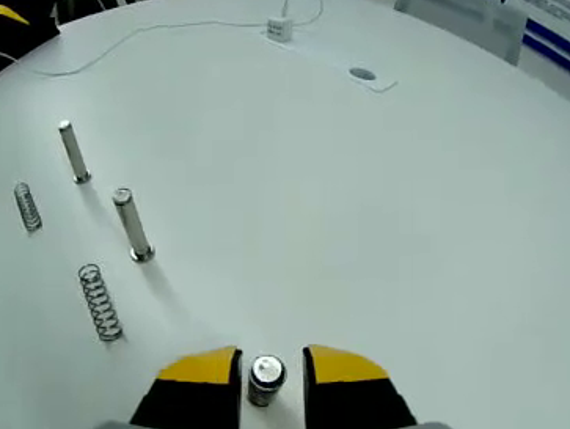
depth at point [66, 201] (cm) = 23.6
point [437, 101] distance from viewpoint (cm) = 42.0
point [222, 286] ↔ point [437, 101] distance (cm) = 39.3
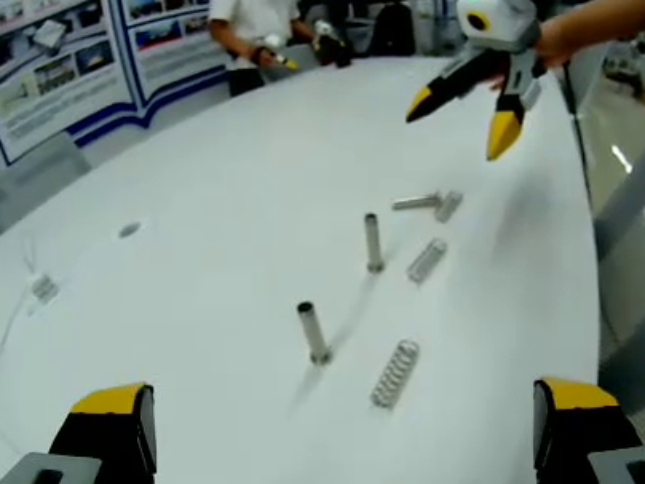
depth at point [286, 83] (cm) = 127.0
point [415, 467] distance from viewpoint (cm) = 16.9
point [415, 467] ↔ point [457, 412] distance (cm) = 4.7
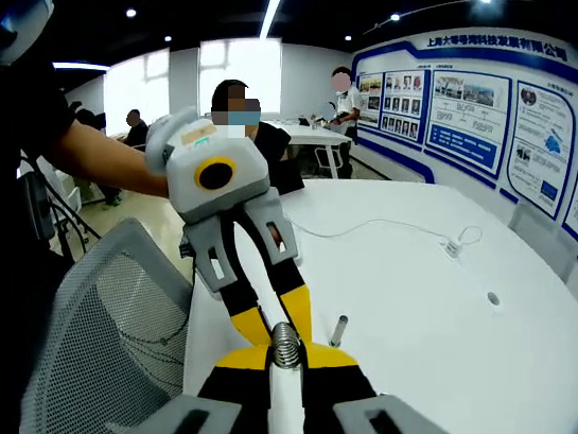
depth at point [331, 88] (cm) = 419.0
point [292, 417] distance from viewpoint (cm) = 17.3
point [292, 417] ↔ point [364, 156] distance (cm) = 454.0
